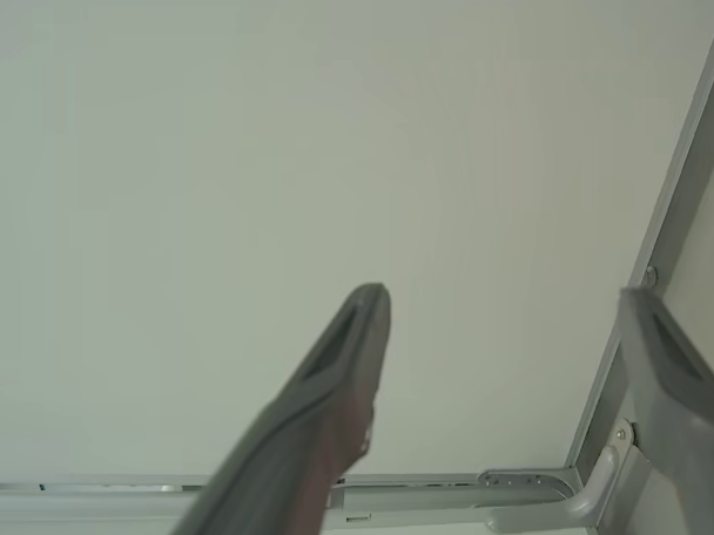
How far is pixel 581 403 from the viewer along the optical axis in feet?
3.025

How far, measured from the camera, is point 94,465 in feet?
3.223

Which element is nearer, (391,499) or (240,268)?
(240,268)

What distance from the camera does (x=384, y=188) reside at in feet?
2.428

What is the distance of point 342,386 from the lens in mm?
90

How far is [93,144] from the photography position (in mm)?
720

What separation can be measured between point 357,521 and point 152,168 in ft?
1.877

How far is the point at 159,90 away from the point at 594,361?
71.2 cm

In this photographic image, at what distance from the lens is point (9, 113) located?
699 millimetres

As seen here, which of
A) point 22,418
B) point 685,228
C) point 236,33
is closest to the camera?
point 236,33

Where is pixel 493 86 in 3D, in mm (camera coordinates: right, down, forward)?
(161, -217, 666)

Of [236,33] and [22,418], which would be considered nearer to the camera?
[236,33]

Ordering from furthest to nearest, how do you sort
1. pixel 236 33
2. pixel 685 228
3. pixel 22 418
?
pixel 22 418
pixel 685 228
pixel 236 33

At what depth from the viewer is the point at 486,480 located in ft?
3.288

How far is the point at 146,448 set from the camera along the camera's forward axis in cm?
96.6

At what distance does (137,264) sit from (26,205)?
0.442ft

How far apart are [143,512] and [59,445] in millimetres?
164

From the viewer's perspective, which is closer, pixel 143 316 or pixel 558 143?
pixel 558 143

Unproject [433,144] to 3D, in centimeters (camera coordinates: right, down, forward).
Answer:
(9.5, -15.2, 70.8)

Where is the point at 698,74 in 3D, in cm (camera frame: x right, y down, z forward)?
(41.7, -24.0, 63.8)

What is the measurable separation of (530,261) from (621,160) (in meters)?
0.186

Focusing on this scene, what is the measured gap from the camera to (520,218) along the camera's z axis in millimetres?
752

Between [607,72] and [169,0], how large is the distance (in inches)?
19.37
